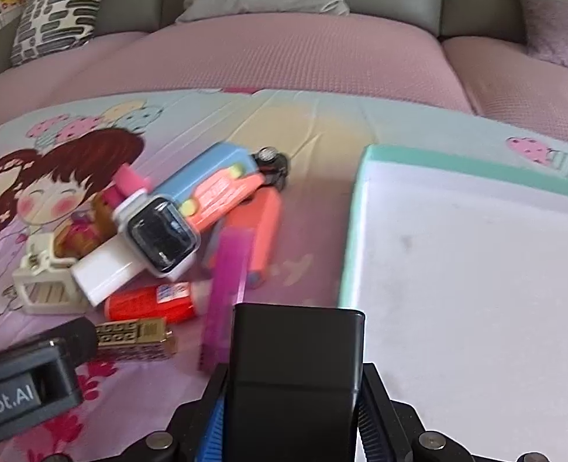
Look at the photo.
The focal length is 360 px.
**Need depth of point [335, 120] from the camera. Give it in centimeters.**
~34.0 centimeters

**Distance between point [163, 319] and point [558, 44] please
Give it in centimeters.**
~91.0 centimeters

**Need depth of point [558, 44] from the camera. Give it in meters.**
~0.552 meters

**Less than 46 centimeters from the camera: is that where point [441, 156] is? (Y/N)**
Y

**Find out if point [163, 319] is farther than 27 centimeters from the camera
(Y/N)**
N

